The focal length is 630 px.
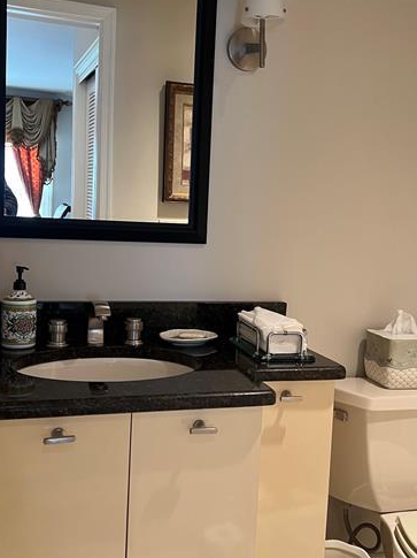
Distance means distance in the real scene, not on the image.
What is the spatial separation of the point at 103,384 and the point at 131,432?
121 millimetres

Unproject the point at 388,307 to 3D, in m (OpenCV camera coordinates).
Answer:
(0.60, 0.10, 2.10)

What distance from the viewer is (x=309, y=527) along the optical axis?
1.63 metres

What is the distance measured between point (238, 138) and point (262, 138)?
0.08 metres

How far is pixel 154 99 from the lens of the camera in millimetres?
1784

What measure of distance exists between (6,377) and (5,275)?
1.38 feet

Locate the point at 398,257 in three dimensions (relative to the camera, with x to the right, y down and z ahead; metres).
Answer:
(0.63, -0.07, 2.09)

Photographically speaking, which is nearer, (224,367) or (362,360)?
(224,367)

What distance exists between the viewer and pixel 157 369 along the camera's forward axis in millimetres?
1669

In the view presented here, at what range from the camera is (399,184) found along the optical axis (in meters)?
2.06

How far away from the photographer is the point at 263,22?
5.91ft

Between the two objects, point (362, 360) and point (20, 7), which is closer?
point (20, 7)

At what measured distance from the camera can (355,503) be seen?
1862 mm

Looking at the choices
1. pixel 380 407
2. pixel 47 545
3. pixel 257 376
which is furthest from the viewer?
pixel 380 407

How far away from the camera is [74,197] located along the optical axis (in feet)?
5.66

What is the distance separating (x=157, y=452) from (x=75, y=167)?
2.68 feet

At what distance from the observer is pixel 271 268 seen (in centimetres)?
195

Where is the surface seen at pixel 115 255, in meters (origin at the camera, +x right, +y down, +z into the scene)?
(-0.27, -0.07, 1.80)

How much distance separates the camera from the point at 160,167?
1801 mm

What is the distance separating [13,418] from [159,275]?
73 centimetres

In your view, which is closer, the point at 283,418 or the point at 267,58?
the point at 283,418

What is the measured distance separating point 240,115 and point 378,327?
825 mm

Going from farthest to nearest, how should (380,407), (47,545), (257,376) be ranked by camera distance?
(380,407), (257,376), (47,545)
